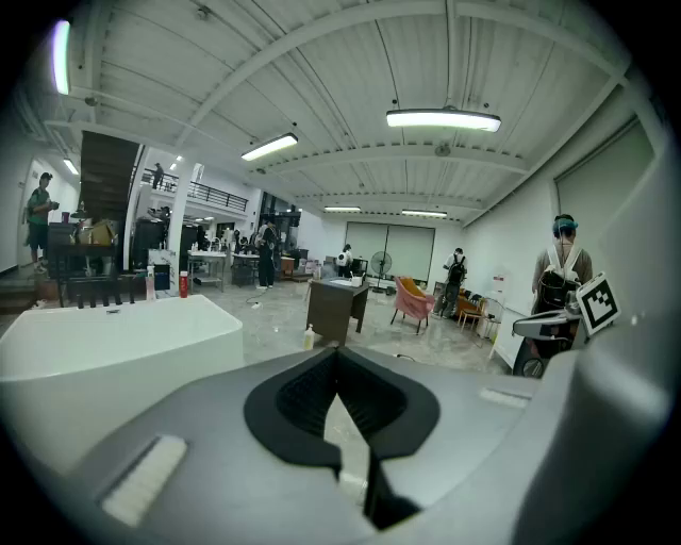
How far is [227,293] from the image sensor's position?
9.742 ft

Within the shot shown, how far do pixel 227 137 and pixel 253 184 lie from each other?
1662 mm

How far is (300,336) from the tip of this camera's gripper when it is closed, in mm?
2015

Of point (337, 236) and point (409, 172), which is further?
point (337, 236)

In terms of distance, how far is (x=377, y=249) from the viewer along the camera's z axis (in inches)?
195.12

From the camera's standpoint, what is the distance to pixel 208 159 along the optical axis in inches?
94.59

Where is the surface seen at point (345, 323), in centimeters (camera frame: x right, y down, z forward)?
(9.2, 53.0, 153.0)

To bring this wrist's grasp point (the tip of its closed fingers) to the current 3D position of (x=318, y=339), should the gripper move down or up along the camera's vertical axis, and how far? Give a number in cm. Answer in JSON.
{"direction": "down", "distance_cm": 82.2}

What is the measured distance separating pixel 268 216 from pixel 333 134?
4069 mm

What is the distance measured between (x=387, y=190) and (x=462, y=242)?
2.920 meters

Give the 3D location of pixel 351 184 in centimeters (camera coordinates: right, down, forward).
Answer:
(39.7, -212.6, 375.4)

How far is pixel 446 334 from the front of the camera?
237.8 centimetres

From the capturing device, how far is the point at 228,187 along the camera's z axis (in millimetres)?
5227

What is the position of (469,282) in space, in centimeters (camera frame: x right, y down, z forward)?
(386.7, 38.8, 385.4)

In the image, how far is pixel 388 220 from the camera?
4.758 meters

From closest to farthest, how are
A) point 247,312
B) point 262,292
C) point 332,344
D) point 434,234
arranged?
point 332,344
point 247,312
point 262,292
point 434,234

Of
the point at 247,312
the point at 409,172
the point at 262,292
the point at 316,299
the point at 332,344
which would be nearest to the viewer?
the point at 316,299

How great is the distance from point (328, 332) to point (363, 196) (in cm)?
387.5

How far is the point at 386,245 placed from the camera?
16.339 feet

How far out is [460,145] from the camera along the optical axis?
1635 millimetres

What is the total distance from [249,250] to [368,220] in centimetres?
366.7

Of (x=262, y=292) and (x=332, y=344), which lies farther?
(x=262, y=292)

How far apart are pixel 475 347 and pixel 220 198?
845.4cm

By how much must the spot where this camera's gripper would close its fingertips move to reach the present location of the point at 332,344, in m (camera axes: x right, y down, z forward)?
(-0.048, 0.851, 1.716)

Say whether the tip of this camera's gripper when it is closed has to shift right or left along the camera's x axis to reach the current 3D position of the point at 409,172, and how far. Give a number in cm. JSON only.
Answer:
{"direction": "right", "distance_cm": 145.3}

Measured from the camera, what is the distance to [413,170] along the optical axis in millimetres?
2668

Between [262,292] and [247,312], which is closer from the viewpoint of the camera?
[247,312]
